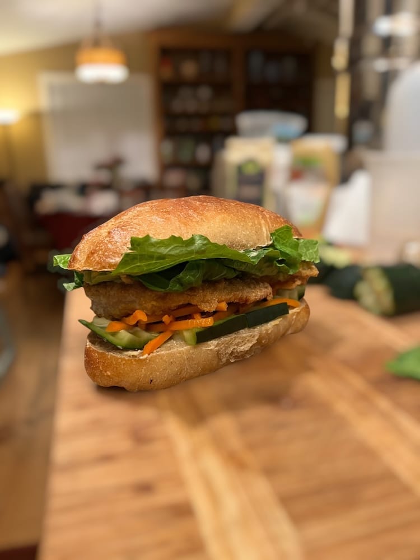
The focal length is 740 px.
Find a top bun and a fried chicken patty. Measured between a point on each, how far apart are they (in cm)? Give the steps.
Top bun: at (177, 223), depth ≈ 43.9 cm
Fried chicken patty: at (165, 302), depth ≈ 44.8 cm
Offset across the image ≈ 4.8 cm
Depth offset = 44.8 - 43.9 = 0.9 cm
Distance = sqrt(offset across the image^2 + depth offset^2) = sqrt(4.8^2 + 0.9^2) = 4.9 cm
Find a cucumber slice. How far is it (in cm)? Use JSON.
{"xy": [234, 323], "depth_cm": 45.7}
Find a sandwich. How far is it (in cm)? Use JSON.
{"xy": [189, 288], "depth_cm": 45.4}
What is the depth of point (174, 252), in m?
0.440
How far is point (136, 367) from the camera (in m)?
0.441
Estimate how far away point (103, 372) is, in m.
0.455
